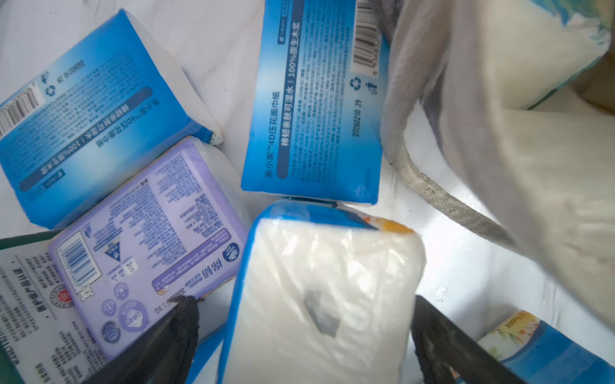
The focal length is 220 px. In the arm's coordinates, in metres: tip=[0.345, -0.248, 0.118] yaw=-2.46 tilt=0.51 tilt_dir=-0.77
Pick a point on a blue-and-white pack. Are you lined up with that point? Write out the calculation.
Blue-and-white pack: pixel (112, 104)
Spot straight below the gripper: (308, 278)
Error right in the image ≈ -0.132 m
Error up in the image ≈ 0.104 m
Image right, in the arm's axes = (cos(yaw), sin(yaw)) = (cos(-2.46), sin(-2.46)) = (-0.777, -0.630)
Image up, in the arm's axes = (-sin(yaw), cos(yaw)) = (0.630, -0.777)
Move = error right · image right + error up · image up = -0.132 · (-0.777, -0.630) + 0.104 · (0.630, -0.777) = (0.168, 0.002) m
Goal = tip + move = (0.345, -0.248) + (0.168, 0.002) = (0.513, -0.246) m
Distance to move = √(0.168² + 0.002²) = 0.168 m
Lined up (within 0.02 m)? 0.168 ≥ 0.02, so no
